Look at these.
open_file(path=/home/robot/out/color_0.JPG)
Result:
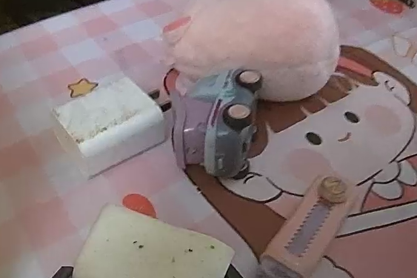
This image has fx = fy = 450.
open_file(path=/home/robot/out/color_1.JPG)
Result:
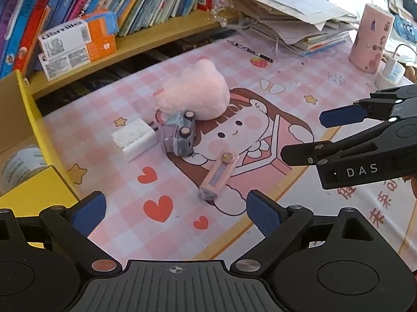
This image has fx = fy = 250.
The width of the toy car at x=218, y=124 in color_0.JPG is 4 centimetres.
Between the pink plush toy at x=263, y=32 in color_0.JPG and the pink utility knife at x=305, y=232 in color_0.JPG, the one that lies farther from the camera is the pink plush toy.
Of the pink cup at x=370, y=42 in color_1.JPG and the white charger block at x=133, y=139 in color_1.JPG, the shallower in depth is the white charger block.
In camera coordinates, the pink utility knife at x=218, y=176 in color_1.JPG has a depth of 28 centimetres.
